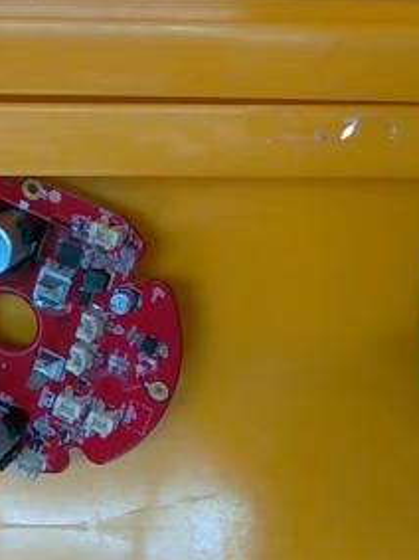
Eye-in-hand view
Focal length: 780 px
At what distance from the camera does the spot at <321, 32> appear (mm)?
152 millimetres

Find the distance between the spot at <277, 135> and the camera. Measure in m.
0.159 metres

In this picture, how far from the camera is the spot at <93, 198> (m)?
0.233 metres

